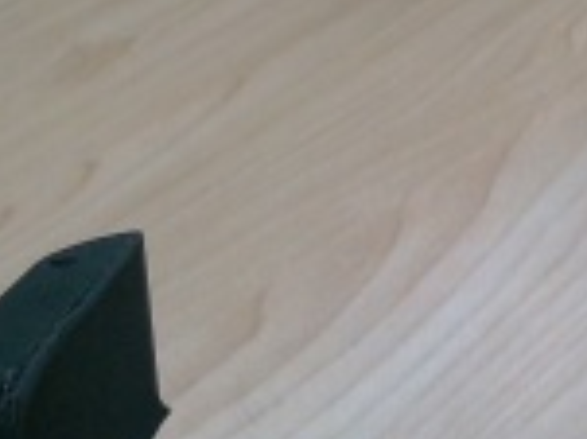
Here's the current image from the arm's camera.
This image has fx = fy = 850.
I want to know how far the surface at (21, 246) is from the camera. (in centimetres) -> 29.3 cm
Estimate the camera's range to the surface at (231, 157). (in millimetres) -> 300 mm
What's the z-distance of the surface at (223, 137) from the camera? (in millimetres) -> 308 mm
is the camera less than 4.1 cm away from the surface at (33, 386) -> no
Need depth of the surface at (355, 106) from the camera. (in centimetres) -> 30.4 cm
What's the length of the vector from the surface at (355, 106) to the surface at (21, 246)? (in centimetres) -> 12.4 cm
